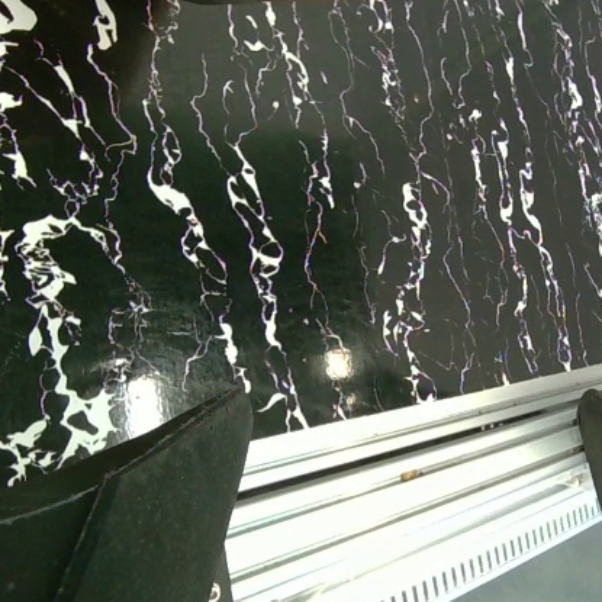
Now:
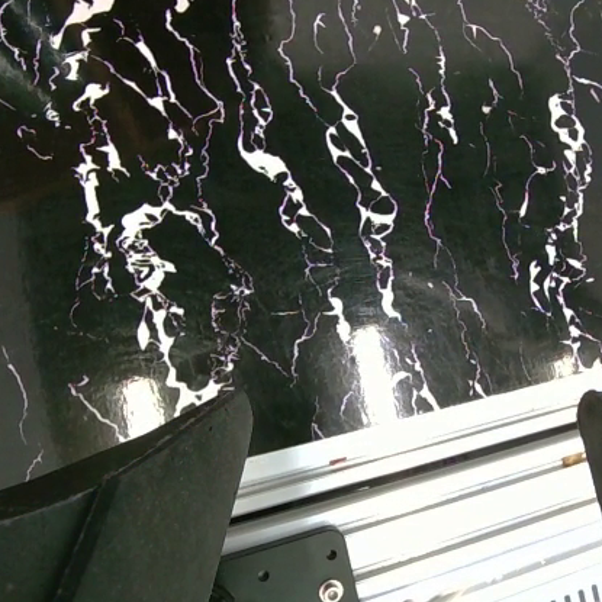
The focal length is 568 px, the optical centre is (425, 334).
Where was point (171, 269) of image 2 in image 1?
[71, 280]
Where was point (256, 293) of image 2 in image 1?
[153, 312]
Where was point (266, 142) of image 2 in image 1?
[173, 179]
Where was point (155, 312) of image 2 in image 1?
[51, 320]
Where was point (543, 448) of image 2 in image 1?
[387, 466]
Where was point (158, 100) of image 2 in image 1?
[73, 122]
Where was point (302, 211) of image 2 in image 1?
[201, 244]
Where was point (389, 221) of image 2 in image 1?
[276, 263]
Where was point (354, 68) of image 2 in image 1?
[255, 131]
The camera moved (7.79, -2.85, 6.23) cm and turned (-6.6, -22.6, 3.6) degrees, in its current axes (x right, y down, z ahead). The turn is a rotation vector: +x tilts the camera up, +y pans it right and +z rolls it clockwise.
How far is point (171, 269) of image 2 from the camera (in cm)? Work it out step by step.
In image 1: (71, 280)
Lens distortion: small
Without the rotation = (71, 280) rotated by (6.6, 22.6, -3.6) degrees = (325, 238)
Disparity in x = 325 - 171 = 154 px
Pixels from centre = 325 - 425 = -100 px
Depth = (focal length * move right - pixels from centre * move ahead) / disparity = (568 * 7.79 - (-100) * 6.23) / 154 = (4424.72 - (-623)) / 154 = 5047.72 / 154 = 32.8 cm
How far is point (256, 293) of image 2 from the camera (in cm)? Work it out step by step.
In image 1: (153, 312)
Lens distortion: small
Without the rotation = (153, 312) rotated by (6.6, 22.6, -3.6) degrees = (391, 260)
Disparity in x = 391 - 256 = 135 px
Pixels from centre = 391 - 425 = -34 px
Depth = (focal length * move right - pixels from centre * move ahead) / disparity = (568 * 7.79 - (-34) * 6.23) / 135 = (4424.72 - (-211.82)) / 135 = 4636.54 / 135 = 34.3 cm
